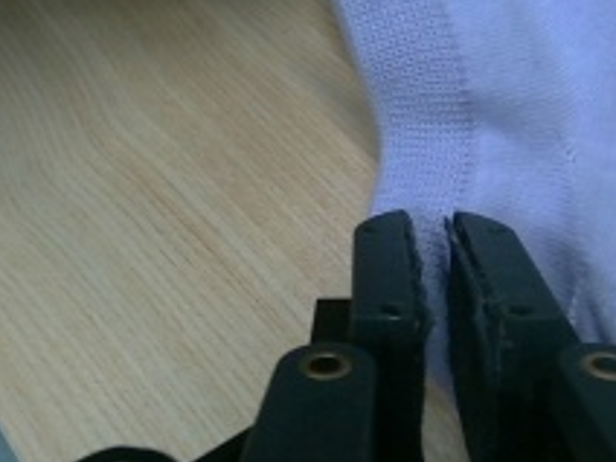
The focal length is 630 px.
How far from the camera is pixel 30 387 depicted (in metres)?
0.128

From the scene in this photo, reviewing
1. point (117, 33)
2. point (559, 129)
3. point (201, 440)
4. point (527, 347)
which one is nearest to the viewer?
point (527, 347)

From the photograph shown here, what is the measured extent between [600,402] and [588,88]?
2.05 inches

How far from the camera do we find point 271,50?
0.143 meters

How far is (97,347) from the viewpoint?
0.127m

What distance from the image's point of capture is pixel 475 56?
3.58 inches

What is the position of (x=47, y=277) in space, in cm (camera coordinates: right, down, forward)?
(-5.3, 1.0, 13.6)

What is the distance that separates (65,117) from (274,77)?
0.050m

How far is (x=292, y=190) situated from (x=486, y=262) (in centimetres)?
5.7

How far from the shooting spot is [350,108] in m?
0.132

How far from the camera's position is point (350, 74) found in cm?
13.5

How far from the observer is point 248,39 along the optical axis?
14.6 centimetres

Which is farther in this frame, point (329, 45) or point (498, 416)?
point (329, 45)

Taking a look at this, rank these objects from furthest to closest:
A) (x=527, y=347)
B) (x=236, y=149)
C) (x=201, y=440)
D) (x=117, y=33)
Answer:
(x=117, y=33), (x=236, y=149), (x=201, y=440), (x=527, y=347)

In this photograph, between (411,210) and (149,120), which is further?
(149,120)

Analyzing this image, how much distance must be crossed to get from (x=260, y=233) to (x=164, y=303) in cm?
2.3

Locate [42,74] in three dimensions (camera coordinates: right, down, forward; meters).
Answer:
(-0.063, -0.038, 0.158)

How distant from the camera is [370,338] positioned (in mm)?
73

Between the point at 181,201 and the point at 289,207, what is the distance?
2.4cm

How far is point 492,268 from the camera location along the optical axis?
7.8 cm

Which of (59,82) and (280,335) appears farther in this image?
(59,82)

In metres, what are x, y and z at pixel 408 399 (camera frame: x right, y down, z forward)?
(0.012, 0.020, 0.073)

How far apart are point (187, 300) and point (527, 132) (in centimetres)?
7.1
